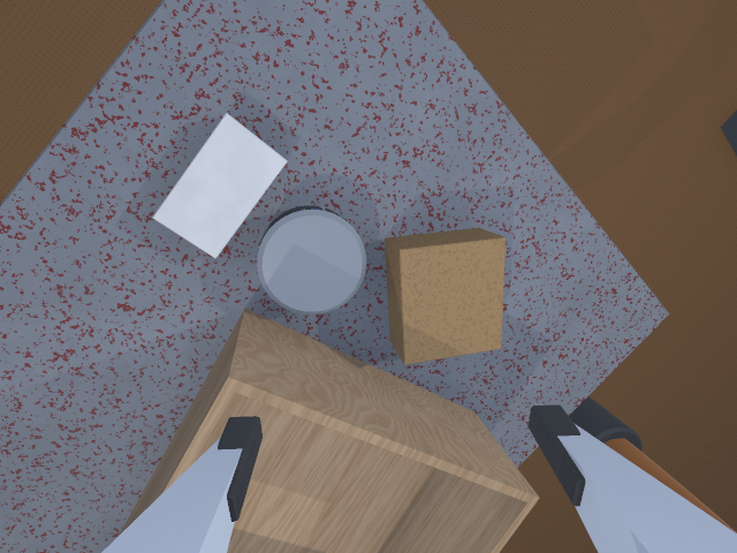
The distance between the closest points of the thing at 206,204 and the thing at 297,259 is 0.7 inches.
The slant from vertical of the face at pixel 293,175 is 90 degrees.
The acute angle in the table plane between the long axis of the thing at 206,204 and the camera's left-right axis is 51 degrees.
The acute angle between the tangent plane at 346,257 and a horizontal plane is 0 degrees.
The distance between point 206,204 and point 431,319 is 7.7 inches.
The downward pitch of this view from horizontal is 70 degrees.
